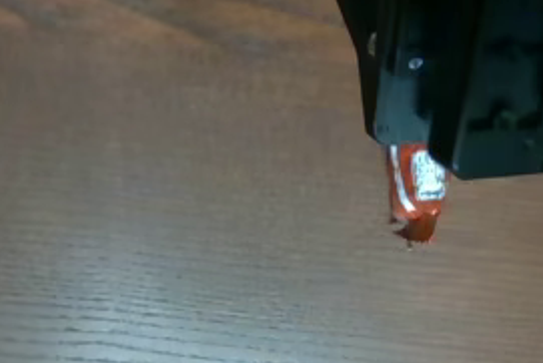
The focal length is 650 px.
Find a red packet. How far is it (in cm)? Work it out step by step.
Position in the image: (417, 175)
Edge pixels: (391, 193), (445, 193)
Size in the image = 445 - 391 = 54 px
Real size ~ 2.2 cm
Depth = focal length * real size / size in the image = 650 * 2.2 / 54 = 26.5 cm
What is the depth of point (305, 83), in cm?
28.1
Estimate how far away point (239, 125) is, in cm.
28.1
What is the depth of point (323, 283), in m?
0.30
